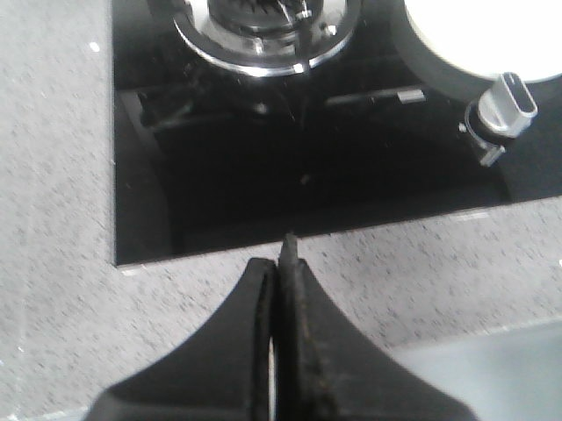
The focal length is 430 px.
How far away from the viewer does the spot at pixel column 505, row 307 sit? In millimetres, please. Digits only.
297
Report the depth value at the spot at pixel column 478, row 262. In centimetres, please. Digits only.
31.1
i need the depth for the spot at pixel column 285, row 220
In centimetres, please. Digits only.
32.0
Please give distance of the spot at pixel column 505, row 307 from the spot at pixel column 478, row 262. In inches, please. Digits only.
1.3
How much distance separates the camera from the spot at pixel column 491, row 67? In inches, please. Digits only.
14.3
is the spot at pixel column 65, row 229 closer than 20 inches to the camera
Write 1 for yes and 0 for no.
1
